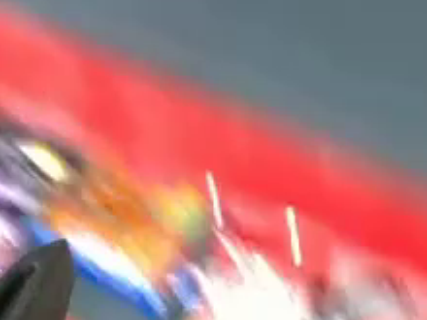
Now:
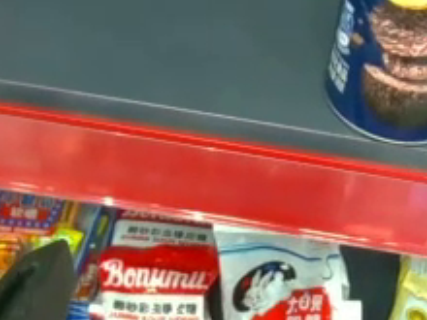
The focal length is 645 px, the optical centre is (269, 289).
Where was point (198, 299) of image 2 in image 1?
[309, 302]
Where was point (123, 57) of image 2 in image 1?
[323, 69]
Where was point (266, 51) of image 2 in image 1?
out of view
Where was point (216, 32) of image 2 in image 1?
out of view
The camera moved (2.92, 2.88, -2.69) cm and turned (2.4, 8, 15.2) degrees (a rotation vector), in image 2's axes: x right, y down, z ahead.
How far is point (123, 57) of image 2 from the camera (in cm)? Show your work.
Match in image 1: (323, 69)
Lens distortion: small
Corrected for the turn = (323, 69) rotated by (-2.4, -8, -15.2) degrees = (178, 103)
Disparity in x = 178 − 123 = 55 px
Pixels from centre = 178 − 269 = -91 px
Depth = (focal length × move right − pixels from centre × move ahead) / disparity = (645 × 2.92 − (-91) × (-2.69)) / 55 = (1883.4 − 244.79) / 55 = 1638.61 / 55 = 29.8 cm
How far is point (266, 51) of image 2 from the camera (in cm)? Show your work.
Match in image 1: out of view, so can't triangulate
Estimated depth ≈ 30.0 cm
